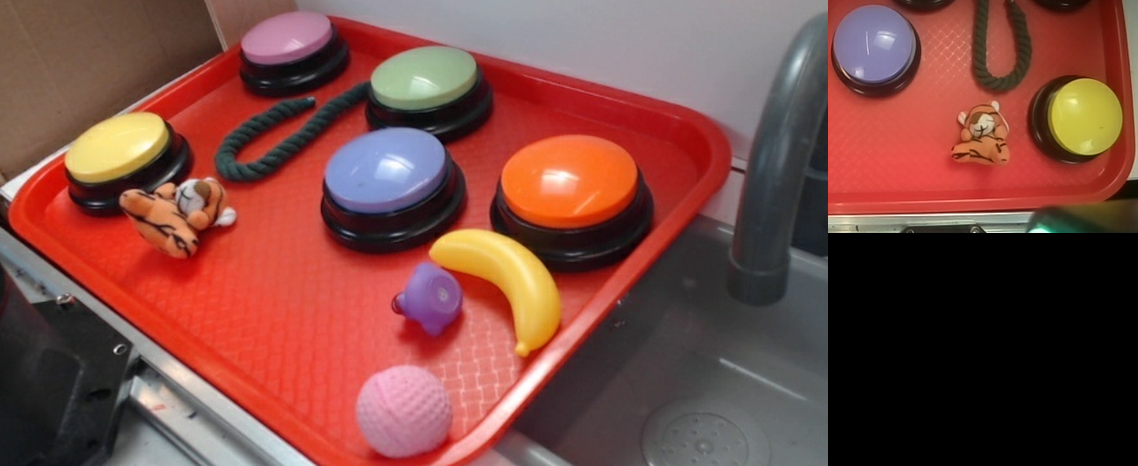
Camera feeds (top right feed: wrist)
Need depth of the tiger plush at (980, 141) from the camera. (in millimeters) 272 millimetres
Kindly provide the distance between pixel (903, 39) and the tiger plush at (980, 141). (in millimeters) 115 millimetres
Tell me if pixel (1137, 19) is beyond 200 millimetres from the camera. yep
Would you say pixel (1009, 25) lies more than 400 millimetres from where the camera is? nope
Along the viewing direction, how far away is pixel (1133, 188) in millimeters? 335 millimetres
For this image, determine the depth of pixel (1004, 208). (in millimeters) 287 millimetres
I'd like to know the distance between pixel (1099, 30) and pixel (1137, 19). (in millimeters) 54 millimetres
